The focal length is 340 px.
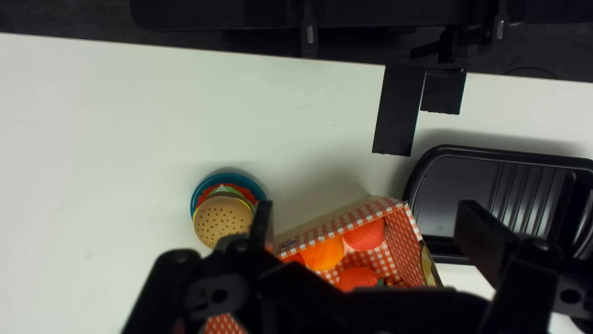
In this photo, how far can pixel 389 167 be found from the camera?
445 millimetres

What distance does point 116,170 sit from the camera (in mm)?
430

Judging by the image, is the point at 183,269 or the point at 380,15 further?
the point at 380,15

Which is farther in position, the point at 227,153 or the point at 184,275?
the point at 227,153

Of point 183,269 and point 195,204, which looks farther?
point 195,204

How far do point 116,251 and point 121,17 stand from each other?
827 millimetres

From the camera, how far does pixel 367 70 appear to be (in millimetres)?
416

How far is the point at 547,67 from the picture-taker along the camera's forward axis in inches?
41.76

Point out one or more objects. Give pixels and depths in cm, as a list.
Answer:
- orange plush toy [323, 254]: 42.0 cm
- basket [400, 240]: 40.5 cm
- toy burger [223, 218]: 37.9 cm

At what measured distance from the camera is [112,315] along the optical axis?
47.8 centimetres

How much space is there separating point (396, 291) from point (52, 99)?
0.46 m

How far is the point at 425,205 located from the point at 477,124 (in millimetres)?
123

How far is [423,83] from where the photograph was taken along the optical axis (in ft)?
1.39

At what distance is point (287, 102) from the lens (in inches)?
16.54

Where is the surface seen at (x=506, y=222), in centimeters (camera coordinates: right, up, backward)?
(28.7, -7.4, -46.9)

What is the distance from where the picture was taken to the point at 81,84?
404 mm

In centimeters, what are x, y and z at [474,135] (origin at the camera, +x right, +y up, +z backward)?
(22.8, 4.3, -44.0)

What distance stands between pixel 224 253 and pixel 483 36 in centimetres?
40.8
